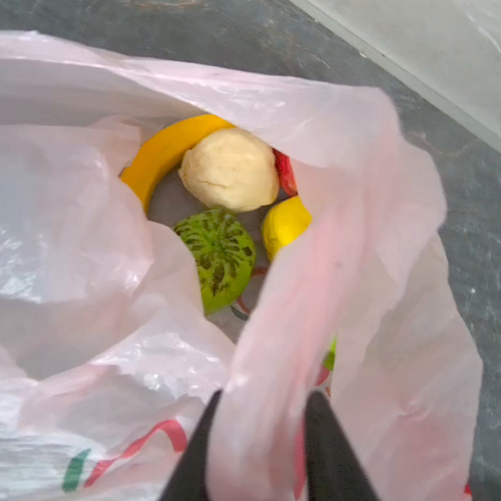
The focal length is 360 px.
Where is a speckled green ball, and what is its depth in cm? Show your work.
Pixel: (218, 242)
Opposite edges: (205, 211), (237, 298)
Span in pixels = √((237 − 205)² + (298 − 211)²) = 93 px
True span ≈ 6.5 cm
Depth = focal length × true span / span in pixels = 360 × 6.5 / 93 = 25.2 cm
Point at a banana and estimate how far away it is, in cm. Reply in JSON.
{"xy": [161, 152], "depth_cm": 30.2}
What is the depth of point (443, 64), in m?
0.41
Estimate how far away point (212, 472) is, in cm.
6.7
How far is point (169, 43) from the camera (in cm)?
35.9
